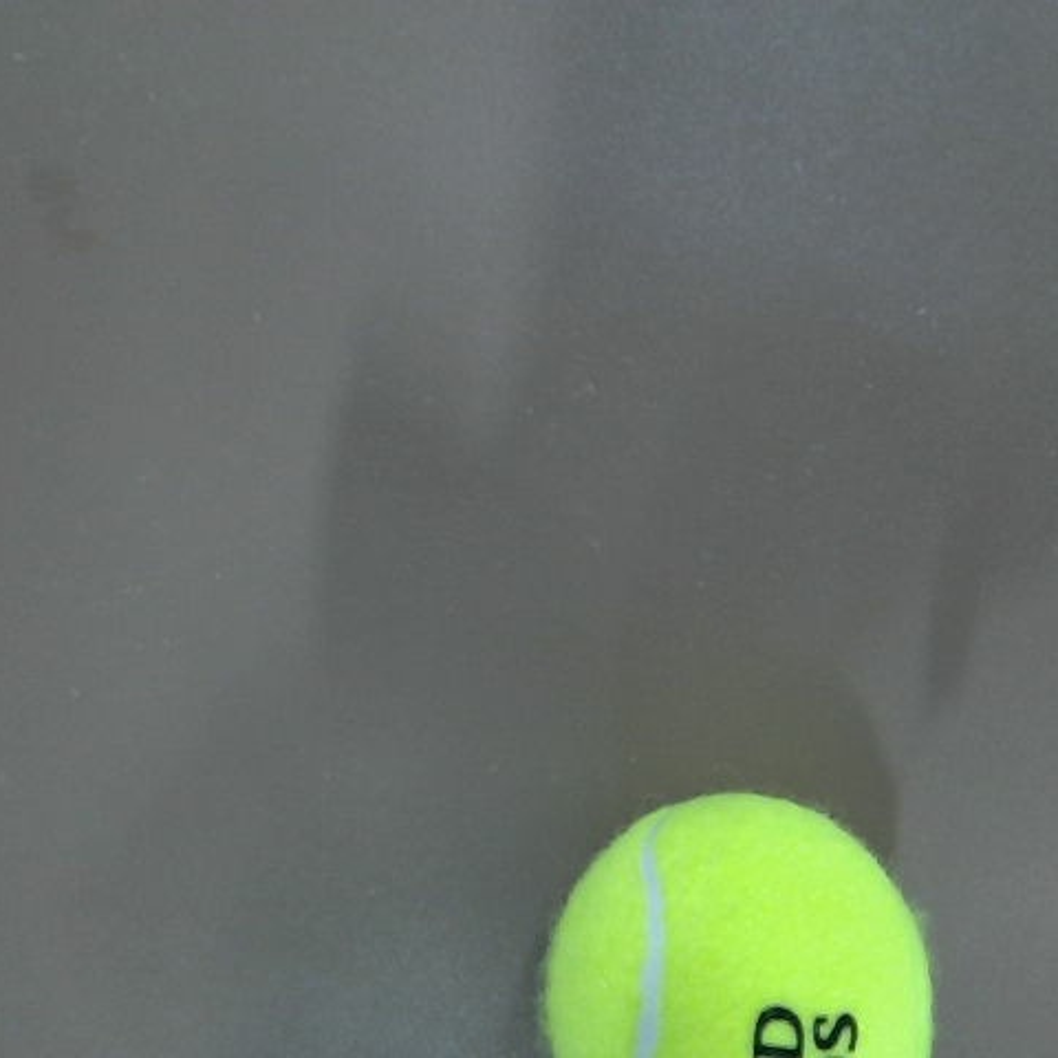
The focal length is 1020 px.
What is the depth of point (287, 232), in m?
0.201
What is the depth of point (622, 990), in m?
0.161
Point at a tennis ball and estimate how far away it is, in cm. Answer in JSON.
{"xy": [737, 926], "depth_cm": 16.1}
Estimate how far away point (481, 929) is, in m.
0.222
